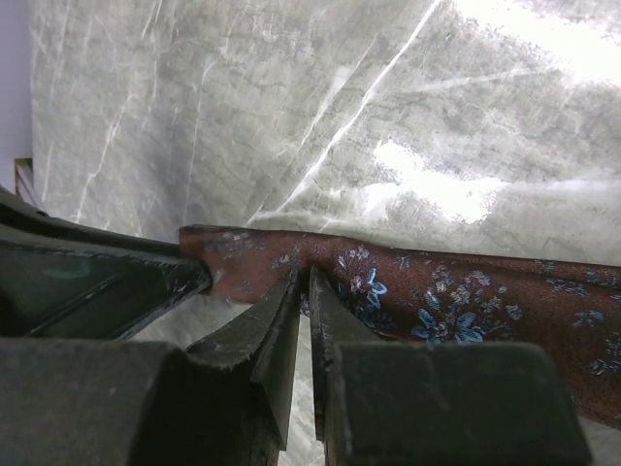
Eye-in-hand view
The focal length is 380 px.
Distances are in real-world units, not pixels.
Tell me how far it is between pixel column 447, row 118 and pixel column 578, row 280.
approximately 5.5 cm
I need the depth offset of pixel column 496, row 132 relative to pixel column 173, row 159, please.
approximately -11.5 cm
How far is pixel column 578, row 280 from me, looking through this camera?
approximately 9.3 cm
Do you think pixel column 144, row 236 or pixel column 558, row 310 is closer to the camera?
pixel column 558, row 310
